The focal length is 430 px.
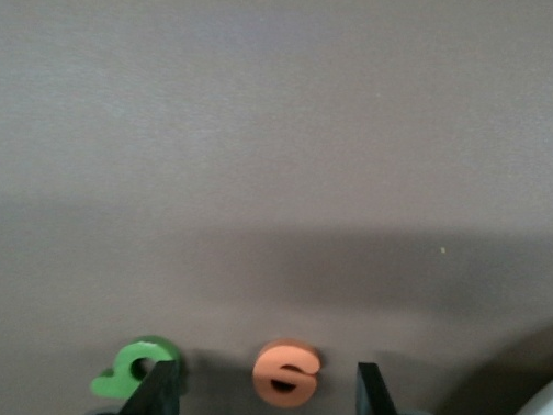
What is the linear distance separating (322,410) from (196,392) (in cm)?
5.2

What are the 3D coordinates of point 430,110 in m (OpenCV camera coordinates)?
(0.059, -0.037, 0.161)

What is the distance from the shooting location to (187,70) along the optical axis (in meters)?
0.165

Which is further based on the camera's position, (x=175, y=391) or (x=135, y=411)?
(x=175, y=391)

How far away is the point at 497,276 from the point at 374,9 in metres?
0.113

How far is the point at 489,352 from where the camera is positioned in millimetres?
164

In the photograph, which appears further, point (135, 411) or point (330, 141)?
point (330, 141)

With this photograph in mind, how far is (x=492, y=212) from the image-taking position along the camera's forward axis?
0.162 m

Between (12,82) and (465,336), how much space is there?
20.3 centimetres

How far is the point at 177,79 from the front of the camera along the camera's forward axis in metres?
0.165

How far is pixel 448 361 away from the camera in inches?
6.50

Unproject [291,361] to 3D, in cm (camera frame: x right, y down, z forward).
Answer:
(0.6, 6.0, 16.2)

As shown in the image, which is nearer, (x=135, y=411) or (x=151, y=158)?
(x=135, y=411)

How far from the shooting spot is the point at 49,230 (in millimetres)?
170

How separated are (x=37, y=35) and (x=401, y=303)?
0.173m

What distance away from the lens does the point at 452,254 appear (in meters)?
0.163

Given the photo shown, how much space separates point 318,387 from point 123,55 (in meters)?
0.150

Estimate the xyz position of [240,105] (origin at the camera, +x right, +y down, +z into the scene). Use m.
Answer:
(-0.013, -0.038, 0.164)

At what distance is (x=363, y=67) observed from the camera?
16.1 centimetres

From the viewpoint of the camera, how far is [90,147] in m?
0.168
